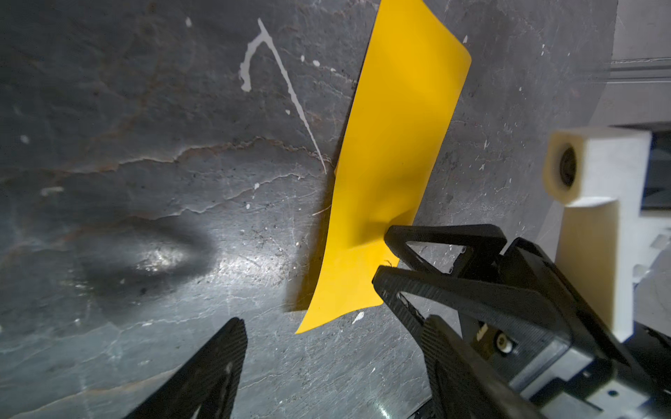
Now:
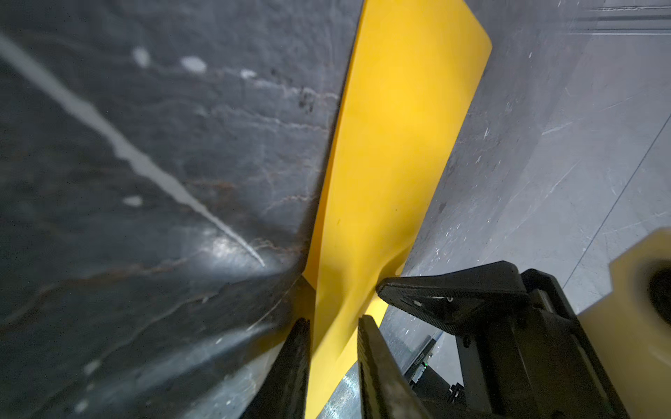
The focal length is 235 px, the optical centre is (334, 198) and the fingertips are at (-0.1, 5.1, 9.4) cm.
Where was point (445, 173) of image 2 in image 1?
[444, 159]
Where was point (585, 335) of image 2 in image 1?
[556, 267]
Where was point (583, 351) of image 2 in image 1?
[555, 275]
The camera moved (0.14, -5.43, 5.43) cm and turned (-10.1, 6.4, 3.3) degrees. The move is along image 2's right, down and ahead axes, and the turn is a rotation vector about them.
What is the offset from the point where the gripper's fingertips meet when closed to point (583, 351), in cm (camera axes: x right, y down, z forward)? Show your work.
In image 1: (555, 275)
Lens distortion: small
Corrected for the turn = (555, 275) rotated by (10.1, -6.4, -3.3) degrees = (506, 216)
Disparity in y = 216 − 351 = -135 px
Pixels from centre = 216 − 198 = 18 px
Depth = (focal length × move down − pixels from centre × move ahead) / disparity = (235 × (-5.43) − 18 × 5.43) / (-135) = (-1276.05 − 97.74) / (-135) = -1373.79 / (-135) = 10.2 cm
Right of the camera ≈ 10.9 cm
Down from the camera ≈ 6.3 cm
Offset = (right, down, depth) − fingertips = (10.9, 6.3, 10.2) − (-0.1, 5.1, 9.4) = (11.0, 1.2, 0.8) cm
If I closed now, would that point be between the fingertips? no
